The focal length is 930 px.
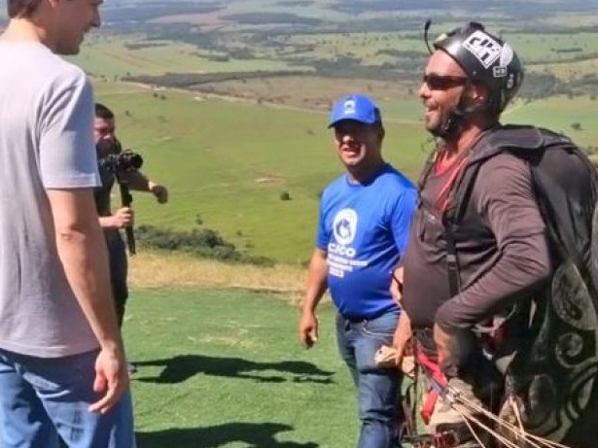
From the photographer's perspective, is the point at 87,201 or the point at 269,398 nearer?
the point at 87,201

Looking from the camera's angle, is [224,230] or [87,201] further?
[224,230]

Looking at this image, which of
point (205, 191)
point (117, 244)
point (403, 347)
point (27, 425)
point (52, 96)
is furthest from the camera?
point (205, 191)

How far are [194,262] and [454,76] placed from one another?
51.7ft

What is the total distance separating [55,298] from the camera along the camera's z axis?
9.66ft

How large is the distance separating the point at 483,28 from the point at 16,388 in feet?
6.90

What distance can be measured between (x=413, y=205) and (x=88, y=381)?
1.99 meters

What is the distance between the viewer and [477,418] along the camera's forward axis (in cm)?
338

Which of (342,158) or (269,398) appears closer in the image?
(342,158)

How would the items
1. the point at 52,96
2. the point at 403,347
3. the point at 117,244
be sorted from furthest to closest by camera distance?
the point at 117,244 → the point at 403,347 → the point at 52,96

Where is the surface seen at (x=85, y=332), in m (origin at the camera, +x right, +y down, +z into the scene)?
(-0.69, 0.35, 2.98)

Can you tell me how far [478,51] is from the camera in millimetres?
3250

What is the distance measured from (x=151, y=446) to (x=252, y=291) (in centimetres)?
855

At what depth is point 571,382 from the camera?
3.19 metres

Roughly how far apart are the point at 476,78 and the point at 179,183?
64.7m

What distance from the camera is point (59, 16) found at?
9.33 feet

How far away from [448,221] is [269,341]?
6210mm

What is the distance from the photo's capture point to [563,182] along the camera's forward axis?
308 cm

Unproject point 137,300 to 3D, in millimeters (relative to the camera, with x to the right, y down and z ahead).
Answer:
(-2111, 1005, 12120)

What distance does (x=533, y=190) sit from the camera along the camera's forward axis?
3.03 meters

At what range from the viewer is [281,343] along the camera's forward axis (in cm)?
920

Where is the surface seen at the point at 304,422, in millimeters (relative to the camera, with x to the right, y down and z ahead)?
(40, 1381, 6472)

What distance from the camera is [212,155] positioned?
258 feet
